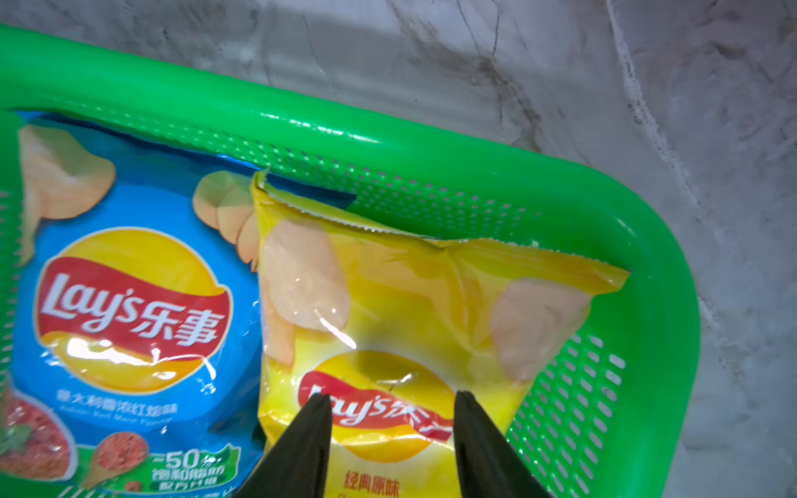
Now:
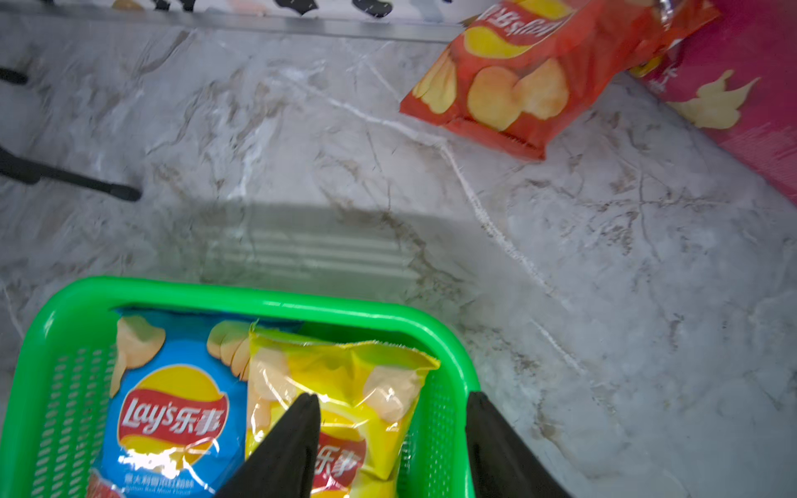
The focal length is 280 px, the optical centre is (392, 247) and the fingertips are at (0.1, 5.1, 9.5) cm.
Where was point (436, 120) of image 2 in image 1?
out of view
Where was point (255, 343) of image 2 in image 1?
[269, 212]
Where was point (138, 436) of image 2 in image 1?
[74, 335]
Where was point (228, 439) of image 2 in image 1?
[230, 359]
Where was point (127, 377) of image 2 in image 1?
[46, 235]
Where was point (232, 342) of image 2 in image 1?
[238, 207]
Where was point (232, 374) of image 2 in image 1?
[240, 259]
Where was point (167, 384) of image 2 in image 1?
[123, 259]
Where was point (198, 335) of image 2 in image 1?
[176, 183]
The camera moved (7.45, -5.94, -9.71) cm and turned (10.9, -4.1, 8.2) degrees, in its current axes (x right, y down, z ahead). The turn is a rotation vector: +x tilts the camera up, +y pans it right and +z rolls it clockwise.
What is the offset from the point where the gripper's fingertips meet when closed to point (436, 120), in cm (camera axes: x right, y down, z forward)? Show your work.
Same point in image 1: out of view, so can't triangulate
Estimated depth: about 26.2 cm
Right of the camera: about 4.1 cm
Down from the camera: about -11.1 cm
From the fingertips = (right, down, depth) - fingertips = (4.1, -11.1, 26.2) - (0.1, 5.1, 9.5) = (4.0, -16.2, 16.7) cm
Between the fingers? no
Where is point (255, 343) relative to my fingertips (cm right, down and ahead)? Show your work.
Same point in image 1: (269, 212)
Lens distortion: small, but non-square pixels can throw off triangulation
Estimated depth: about 23.3 cm
Right of the camera: about -11.4 cm
Down from the camera: about 7.5 cm
From the fingertips = (right, down, depth) - fingertips = (-11.4, 7.5, 23.3) - (0.1, 5.1, 9.5) = (-11.5, 2.4, 13.8) cm
Between the fingers? no
